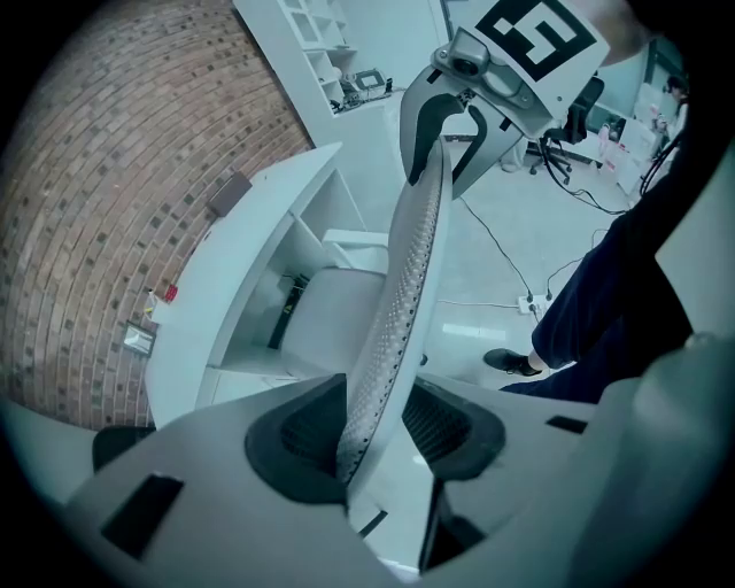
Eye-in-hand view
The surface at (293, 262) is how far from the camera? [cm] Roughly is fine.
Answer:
90
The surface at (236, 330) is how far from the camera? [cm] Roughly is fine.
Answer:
73
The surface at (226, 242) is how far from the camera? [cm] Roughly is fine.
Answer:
46
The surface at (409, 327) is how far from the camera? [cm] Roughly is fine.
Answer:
10
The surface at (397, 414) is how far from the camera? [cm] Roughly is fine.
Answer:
8
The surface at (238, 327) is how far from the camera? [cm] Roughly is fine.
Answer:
74
